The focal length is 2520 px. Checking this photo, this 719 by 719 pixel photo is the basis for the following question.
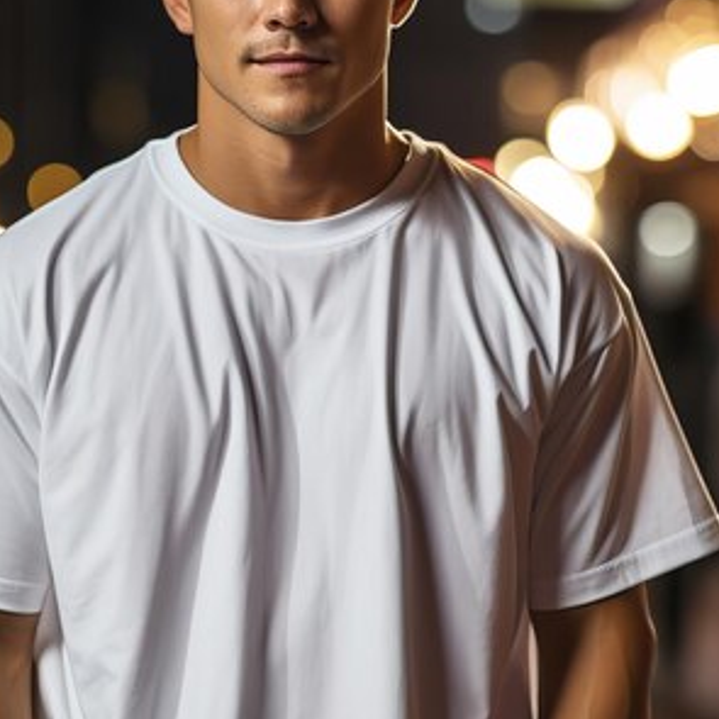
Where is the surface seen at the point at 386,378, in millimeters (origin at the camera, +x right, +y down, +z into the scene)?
(26, 19, 2425)

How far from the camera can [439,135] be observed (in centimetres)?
6207

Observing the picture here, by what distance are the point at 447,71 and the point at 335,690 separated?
219ft

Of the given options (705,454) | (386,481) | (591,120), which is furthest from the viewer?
(591,120)

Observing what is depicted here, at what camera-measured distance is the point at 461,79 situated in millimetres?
68222

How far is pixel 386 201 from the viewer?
2.54 metres

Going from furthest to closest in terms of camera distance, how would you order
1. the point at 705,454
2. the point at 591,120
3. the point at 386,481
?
1. the point at 591,120
2. the point at 705,454
3. the point at 386,481

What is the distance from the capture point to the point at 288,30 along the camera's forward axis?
2444 millimetres

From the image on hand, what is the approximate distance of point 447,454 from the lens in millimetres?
2440

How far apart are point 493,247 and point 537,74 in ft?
141

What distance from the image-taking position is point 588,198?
88.3 ft

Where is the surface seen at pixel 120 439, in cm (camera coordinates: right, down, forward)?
(-23, 8, 242)

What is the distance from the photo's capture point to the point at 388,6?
2.52m

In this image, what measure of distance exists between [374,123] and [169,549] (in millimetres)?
490

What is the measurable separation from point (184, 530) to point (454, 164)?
52cm

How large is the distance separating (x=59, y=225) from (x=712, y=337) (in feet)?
31.3

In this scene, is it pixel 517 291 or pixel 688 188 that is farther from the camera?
pixel 688 188

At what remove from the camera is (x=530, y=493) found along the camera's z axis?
2.54 metres

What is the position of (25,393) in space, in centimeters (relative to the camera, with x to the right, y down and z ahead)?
(-33, 3, 248)

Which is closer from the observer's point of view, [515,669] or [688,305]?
[515,669]

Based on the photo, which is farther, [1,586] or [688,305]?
[688,305]

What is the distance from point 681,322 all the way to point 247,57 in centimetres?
959

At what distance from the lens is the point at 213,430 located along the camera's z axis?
2414 mm
